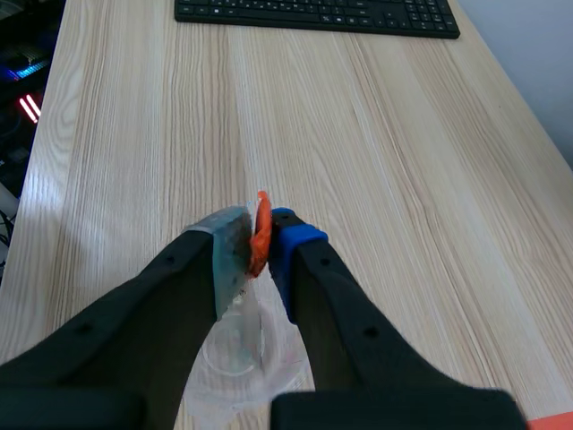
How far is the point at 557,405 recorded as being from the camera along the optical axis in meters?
0.287

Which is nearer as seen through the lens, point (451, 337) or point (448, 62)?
point (451, 337)

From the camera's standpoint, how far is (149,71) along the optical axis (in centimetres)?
40.8

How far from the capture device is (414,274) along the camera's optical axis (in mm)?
328

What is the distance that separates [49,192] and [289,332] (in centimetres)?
25.1

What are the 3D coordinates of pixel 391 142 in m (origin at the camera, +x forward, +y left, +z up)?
(0.407, -0.116, 0.082)

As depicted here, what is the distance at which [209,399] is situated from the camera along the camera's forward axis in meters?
0.255

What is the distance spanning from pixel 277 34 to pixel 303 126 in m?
0.167

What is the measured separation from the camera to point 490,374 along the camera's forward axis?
0.957ft

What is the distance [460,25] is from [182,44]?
17.00 inches

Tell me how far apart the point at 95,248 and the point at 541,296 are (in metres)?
0.414

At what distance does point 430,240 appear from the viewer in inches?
13.76

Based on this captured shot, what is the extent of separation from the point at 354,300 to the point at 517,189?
411mm

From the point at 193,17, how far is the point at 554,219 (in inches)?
19.78

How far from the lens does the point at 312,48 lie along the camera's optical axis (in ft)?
1.547

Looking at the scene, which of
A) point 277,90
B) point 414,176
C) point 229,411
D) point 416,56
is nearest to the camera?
point 229,411

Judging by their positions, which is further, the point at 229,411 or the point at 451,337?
the point at 451,337

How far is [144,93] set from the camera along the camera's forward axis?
0.390 m

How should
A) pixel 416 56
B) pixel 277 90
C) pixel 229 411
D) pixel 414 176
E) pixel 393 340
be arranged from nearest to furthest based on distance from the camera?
pixel 393 340
pixel 229 411
pixel 414 176
pixel 277 90
pixel 416 56

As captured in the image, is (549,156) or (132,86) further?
(549,156)

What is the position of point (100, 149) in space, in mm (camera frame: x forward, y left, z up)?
(346, 191, 64)

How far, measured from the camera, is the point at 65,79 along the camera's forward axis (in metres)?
0.384

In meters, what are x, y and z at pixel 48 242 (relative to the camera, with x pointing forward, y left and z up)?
(0.295, 0.207, -0.025)
